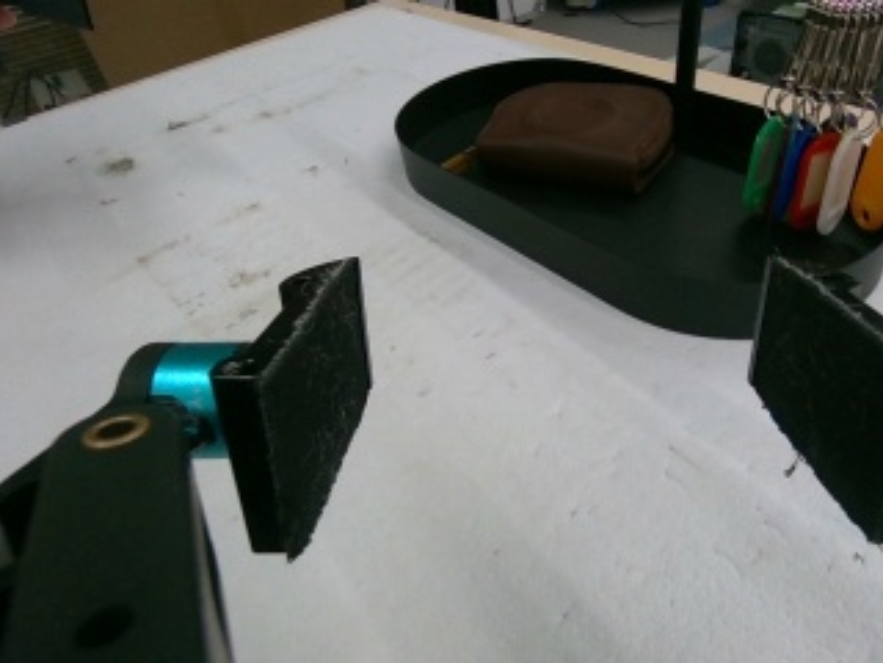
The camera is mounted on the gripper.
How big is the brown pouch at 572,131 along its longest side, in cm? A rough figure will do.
11
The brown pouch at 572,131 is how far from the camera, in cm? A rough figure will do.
33
